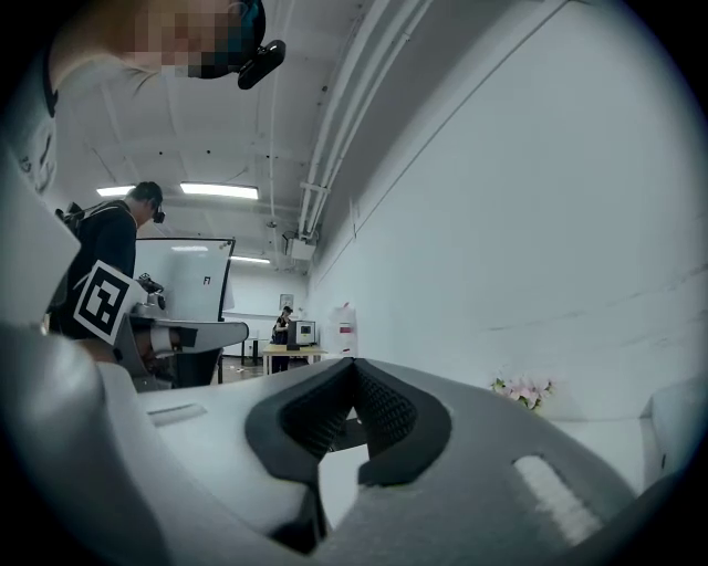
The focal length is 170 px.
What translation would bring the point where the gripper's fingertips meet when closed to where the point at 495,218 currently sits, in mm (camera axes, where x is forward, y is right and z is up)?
(387, 518, 279)

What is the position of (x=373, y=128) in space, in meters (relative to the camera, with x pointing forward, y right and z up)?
(1.571, 0.204, 1.771)

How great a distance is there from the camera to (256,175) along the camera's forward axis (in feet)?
7.318

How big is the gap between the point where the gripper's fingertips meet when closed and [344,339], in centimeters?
147.6

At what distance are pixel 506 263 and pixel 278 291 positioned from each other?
5.183 meters

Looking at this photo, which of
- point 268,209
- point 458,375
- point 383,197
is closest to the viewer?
point 458,375

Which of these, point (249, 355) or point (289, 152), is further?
point (249, 355)

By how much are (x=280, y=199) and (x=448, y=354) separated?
3.336 metres

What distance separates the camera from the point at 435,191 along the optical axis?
0.773m

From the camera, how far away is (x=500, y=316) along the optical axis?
1.511 ft

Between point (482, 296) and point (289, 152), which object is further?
point (289, 152)

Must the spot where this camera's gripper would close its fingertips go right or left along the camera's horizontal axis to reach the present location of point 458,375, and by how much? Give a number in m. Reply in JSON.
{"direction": "right", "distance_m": 0.426}

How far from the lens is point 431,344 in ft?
2.397

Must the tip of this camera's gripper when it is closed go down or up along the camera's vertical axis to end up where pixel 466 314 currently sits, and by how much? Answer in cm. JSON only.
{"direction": "down", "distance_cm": 8.6}

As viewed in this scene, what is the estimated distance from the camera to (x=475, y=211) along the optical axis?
57.2 cm

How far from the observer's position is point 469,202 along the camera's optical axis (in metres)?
0.594

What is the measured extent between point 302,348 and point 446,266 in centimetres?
243.2

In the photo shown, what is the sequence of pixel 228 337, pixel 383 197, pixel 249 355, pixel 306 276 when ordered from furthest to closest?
pixel 306 276
pixel 249 355
pixel 383 197
pixel 228 337

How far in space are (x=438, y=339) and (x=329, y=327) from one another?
3.412 ft

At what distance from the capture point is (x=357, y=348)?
4.842 feet

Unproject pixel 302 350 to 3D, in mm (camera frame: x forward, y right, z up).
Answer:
(2234, -764, -1023)

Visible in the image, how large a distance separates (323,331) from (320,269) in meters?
1.254

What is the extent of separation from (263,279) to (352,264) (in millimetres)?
4003

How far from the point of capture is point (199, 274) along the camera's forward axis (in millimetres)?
891

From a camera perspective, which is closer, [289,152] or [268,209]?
[289,152]

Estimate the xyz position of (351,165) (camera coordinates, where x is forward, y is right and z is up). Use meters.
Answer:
(2.085, -0.067, 1.603)

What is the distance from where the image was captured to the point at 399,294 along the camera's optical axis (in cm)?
100.8
